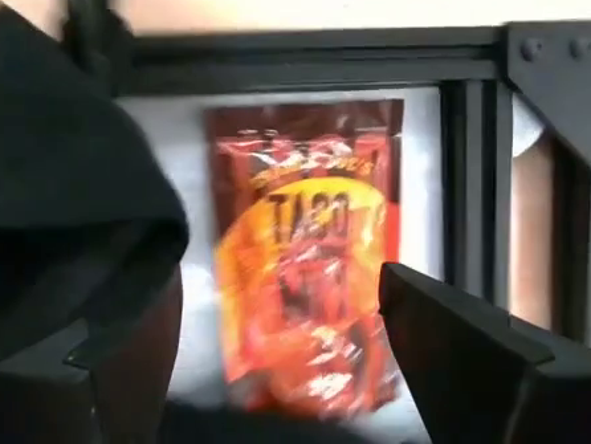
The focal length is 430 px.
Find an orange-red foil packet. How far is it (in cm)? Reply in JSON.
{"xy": [304, 157], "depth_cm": 18.0}
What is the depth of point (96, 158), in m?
0.126
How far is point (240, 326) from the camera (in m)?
0.181
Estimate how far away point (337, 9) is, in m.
0.178
